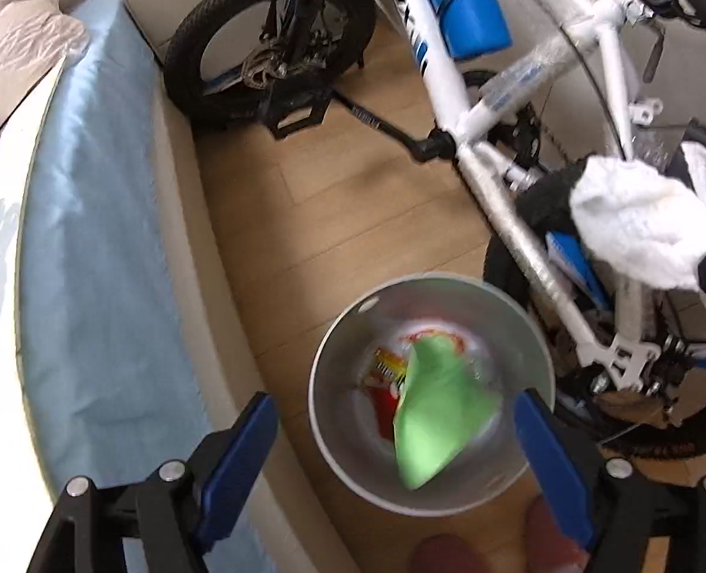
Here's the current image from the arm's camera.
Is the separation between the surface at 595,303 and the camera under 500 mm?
yes
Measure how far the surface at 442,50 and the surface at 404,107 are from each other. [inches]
16.8 in
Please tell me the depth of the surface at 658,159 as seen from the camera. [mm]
201 mm
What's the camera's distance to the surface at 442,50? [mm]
337 mm
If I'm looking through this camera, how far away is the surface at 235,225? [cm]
71.1 cm
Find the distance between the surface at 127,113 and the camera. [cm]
35.0 cm
